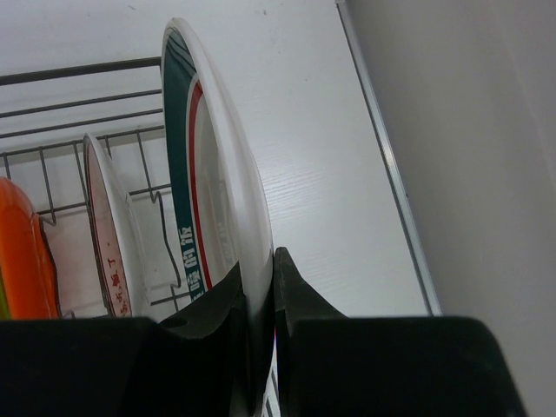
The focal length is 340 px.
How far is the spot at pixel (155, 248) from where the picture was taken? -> 0.354 m
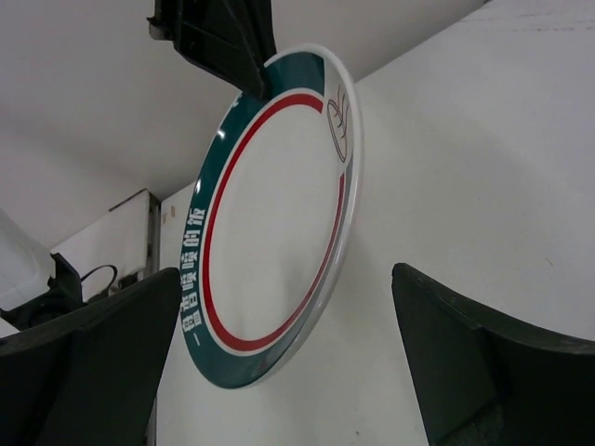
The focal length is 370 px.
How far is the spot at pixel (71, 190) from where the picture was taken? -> 0.658 m
